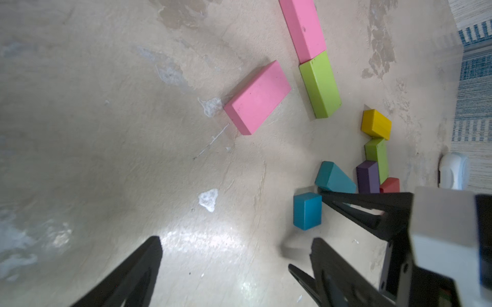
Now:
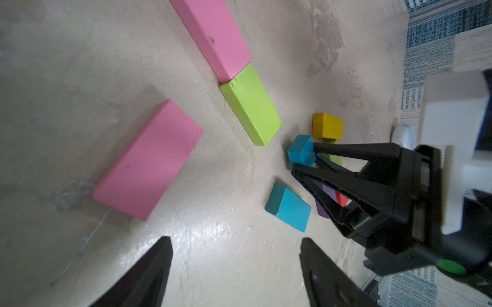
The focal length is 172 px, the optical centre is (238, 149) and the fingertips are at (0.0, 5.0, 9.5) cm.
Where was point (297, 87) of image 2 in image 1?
[353, 84]
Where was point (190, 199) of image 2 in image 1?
[270, 140]
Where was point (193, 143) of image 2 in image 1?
[284, 94]
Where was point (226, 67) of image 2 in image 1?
[309, 49]
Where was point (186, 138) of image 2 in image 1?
[281, 89]
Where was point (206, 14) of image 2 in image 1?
[303, 12]
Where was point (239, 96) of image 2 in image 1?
[315, 72]
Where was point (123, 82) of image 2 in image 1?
[248, 46]
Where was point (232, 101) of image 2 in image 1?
[307, 77]
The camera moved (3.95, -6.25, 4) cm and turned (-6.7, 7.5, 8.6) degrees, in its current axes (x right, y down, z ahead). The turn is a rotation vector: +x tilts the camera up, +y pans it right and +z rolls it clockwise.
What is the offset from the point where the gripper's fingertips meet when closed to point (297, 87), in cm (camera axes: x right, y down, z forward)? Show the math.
Match in image 1: (353, 84)
Lens distortion: small
Without the rotation = (353, 84) rotated by (6.7, -7.5, -8.6) degrees = (316, 51)
Parallax in y = 51 - 87 = -36 px
Pixels from centre = 51 - 149 = -98 px
Depth = (focal length × move down - pixels from centre × move ahead) / parallax = (172 × (-6.25) - (-98) × 4) / (-36) = (-1075 - (-392)) / (-36) = -683 / (-36) = 19.0 cm
Right of the camera ≈ 6.6 cm
Down from the camera ≈ -6.4 cm
From the fingertips = (right, down, depth) - fingertips = (6.6, -6.4, 19.0) - (0.0, 5.0, 9.5) = (6.6, -11.4, 9.5) cm
Between the fingers? no
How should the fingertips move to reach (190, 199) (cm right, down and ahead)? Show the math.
Match in image 1: (270, 140)
Lens distortion: small
Without the rotation = (270, 140) rotated by (6.7, -7.5, -8.6) degrees = (244, 117)
Parallax in y = 117 - 199 = -82 px
Pixels from centre = 117 - 149 = -32 px
Depth = (focal length × move down - pixels from centre × move ahead) / parallax = (172 × (-6.25) - (-32) × 4) / (-82) = (-1075 - (-128)) / (-82) = -947 / (-82) = 11.5 cm
Right of the camera ≈ -3.2 cm
Down from the camera ≈ 3.2 cm
From the fingertips = (right, down, depth) - fingertips = (-3.2, 3.2, 11.5) - (0.0, 5.0, 9.5) = (-3.2, -1.8, 2.0) cm
Between the fingers? no
